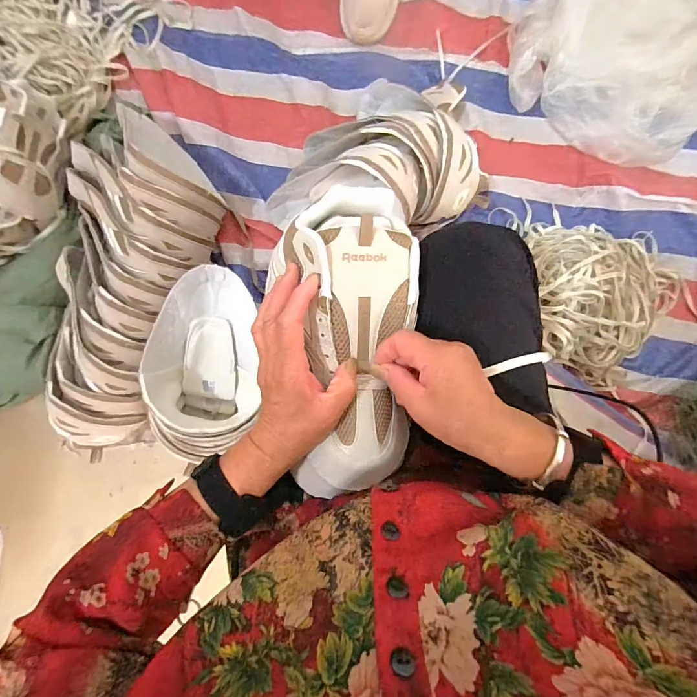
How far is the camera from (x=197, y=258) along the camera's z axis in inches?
24.61

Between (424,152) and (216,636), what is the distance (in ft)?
1.969

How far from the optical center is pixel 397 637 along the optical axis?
0.612 feet

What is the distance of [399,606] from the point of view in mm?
199

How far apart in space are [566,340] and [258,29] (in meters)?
0.786

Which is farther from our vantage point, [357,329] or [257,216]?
[257,216]

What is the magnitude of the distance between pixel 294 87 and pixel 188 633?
2.662ft

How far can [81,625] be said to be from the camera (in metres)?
0.235

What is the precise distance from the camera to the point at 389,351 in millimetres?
317

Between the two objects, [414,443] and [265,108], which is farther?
[265,108]

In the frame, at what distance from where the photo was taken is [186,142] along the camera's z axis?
69.8 cm

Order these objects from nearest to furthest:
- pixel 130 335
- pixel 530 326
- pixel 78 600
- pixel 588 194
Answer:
pixel 78 600 → pixel 530 326 → pixel 130 335 → pixel 588 194

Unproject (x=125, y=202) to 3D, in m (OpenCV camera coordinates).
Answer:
(-0.330, -0.215, 0.548)

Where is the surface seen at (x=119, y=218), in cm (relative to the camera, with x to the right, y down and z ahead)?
(-34.1, -19.3, 55.4)

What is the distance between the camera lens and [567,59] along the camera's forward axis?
23.41 inches

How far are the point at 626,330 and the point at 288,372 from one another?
2.051ft

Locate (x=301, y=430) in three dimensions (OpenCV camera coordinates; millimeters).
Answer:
(-38, 67, 304)

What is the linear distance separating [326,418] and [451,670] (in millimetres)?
174

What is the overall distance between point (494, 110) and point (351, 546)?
805mm

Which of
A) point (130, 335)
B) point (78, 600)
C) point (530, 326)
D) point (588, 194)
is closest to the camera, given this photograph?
point (78, 600)

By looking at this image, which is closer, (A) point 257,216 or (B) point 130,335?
(B) point 130,335

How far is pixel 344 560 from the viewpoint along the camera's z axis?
0.225 m

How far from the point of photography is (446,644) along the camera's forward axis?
0.190m
